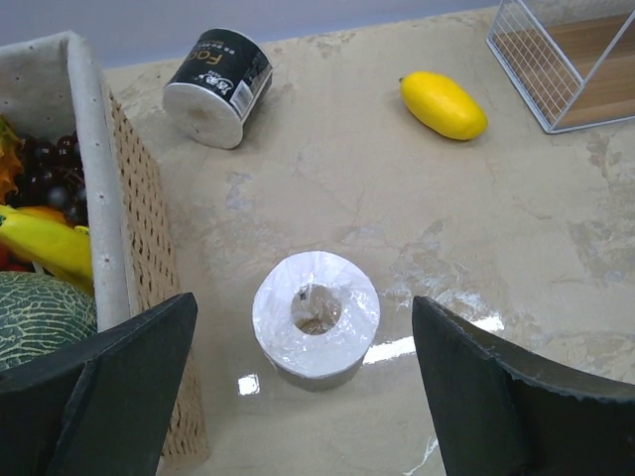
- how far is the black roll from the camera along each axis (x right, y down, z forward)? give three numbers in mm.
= [-117, -166, 419]
